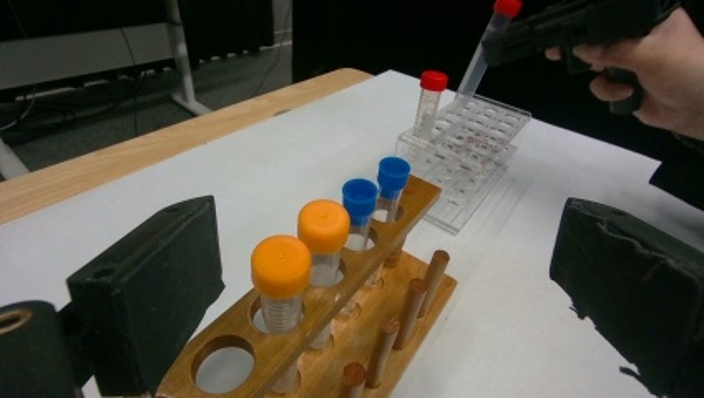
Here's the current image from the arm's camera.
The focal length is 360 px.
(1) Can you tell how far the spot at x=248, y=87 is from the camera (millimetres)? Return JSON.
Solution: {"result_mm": 2095}
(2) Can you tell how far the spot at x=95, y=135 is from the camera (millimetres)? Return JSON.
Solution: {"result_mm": 1526}
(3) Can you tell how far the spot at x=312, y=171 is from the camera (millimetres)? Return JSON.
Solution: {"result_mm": 389}
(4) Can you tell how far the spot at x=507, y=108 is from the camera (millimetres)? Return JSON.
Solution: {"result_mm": 405}
